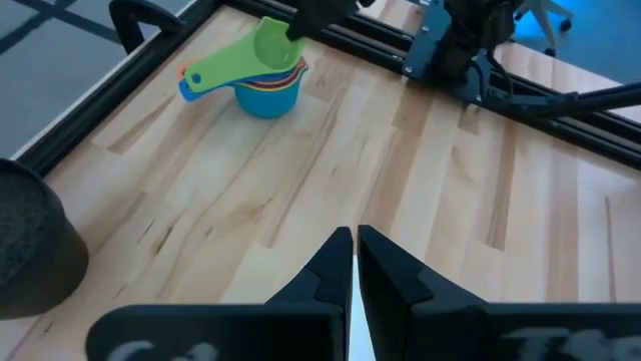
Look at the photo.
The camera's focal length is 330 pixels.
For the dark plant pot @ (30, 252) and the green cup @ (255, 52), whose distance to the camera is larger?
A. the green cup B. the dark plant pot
A
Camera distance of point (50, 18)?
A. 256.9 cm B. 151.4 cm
B
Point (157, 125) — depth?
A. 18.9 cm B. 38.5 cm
B
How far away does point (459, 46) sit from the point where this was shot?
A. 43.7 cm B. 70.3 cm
A
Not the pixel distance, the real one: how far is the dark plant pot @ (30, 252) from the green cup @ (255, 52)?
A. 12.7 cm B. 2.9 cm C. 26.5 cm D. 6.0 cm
C
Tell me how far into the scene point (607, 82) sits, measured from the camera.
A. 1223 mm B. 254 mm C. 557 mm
C
